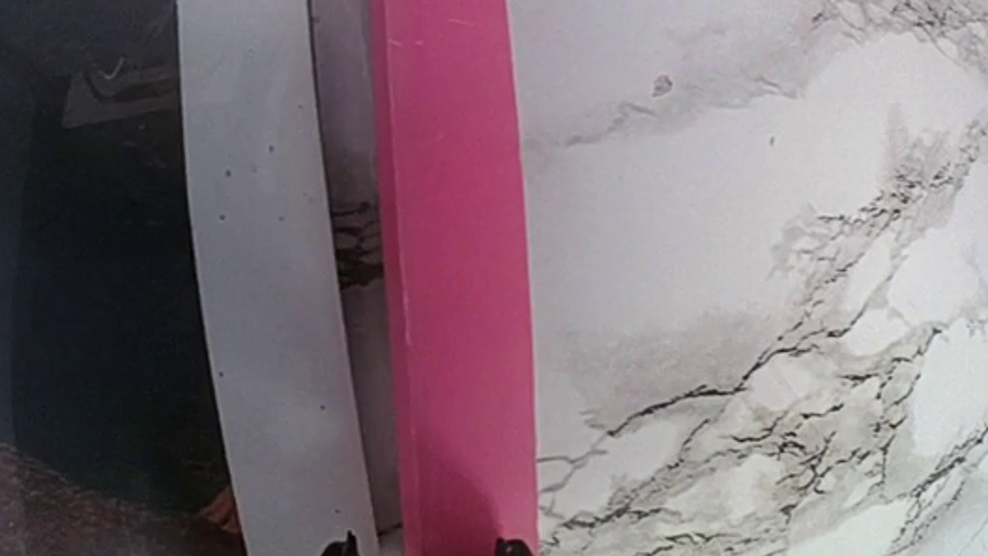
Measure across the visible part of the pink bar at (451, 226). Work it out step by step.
Physical span ≈ 2.3 cm
Edge pixels: (385, 231), (525, 222)
Span in pixels = √((525 − 385)² + (231 − 222)²) = 140 px
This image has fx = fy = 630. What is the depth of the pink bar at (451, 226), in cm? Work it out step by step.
Depth = focal length × physical span ÷ span in pixels = 630 × 2.3 ÷ 140 = 10.3 cm
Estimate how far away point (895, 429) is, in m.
0.143
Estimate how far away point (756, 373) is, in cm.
13.3
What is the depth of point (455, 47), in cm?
10.2
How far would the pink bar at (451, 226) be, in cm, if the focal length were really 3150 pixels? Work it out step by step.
Depth = focal length × physical span ÷ span in pixels = 3150 × 2.3 ÷ 140 = 51.7 cm
